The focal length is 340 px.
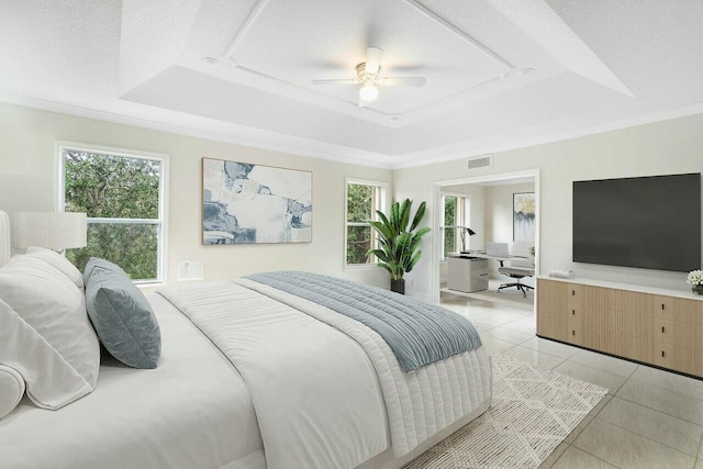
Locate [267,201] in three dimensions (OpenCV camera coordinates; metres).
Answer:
(-1.14, -0.45, 4.65)

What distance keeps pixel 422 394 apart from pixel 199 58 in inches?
107

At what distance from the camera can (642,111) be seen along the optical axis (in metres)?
3.30

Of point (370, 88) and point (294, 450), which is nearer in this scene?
point (294, 450)

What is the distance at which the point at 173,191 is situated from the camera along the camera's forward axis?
3.94 metres

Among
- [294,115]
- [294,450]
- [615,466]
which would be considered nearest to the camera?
[294,450]

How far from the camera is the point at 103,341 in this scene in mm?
1328

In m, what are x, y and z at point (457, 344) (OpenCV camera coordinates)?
(0.59, 0.61, 1.91)

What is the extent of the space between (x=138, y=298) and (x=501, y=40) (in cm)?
262

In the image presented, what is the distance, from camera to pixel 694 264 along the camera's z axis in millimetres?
3104

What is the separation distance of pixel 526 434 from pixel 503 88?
2723mm

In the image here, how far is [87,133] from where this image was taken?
3.45m

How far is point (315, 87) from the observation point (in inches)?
123

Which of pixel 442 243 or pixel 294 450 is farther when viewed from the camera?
pixel 442 243

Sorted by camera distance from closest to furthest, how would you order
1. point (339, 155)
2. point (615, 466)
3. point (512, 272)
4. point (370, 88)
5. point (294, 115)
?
point (615, 466), point (370, 88), point (294, 115), point (339, 155), point (512, 272)

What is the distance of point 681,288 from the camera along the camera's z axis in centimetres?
322

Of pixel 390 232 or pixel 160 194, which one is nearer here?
pixel 160 194

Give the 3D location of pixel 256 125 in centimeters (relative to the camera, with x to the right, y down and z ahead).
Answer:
(-108, -123, 387)

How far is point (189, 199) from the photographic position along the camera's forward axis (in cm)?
406

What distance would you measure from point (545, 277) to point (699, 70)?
2226 millimetres

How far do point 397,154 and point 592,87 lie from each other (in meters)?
2.75

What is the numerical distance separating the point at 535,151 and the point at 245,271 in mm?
4020

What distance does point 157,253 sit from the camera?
391cm
